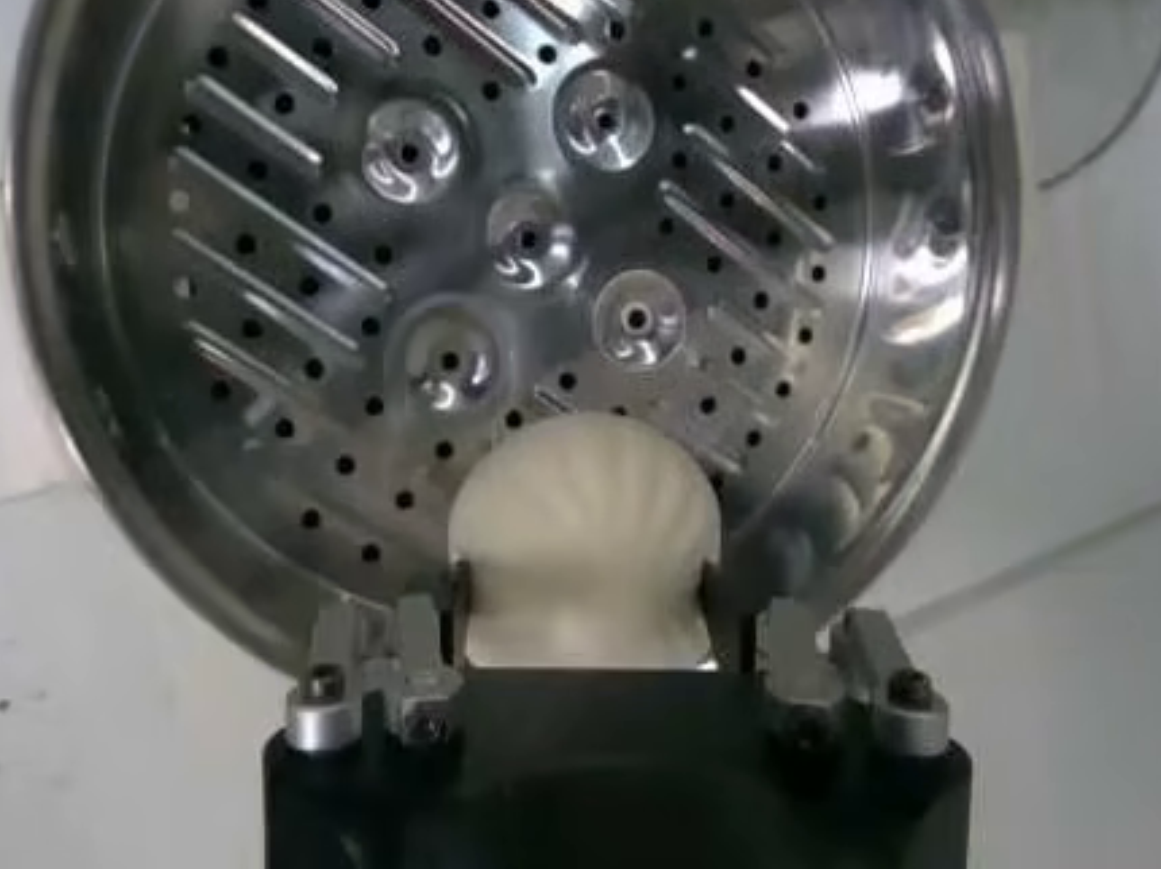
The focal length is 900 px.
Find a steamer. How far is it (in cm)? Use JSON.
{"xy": [160, 201], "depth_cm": 28.6}
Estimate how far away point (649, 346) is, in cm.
34.0
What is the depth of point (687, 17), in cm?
32.6
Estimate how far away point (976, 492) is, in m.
0.580
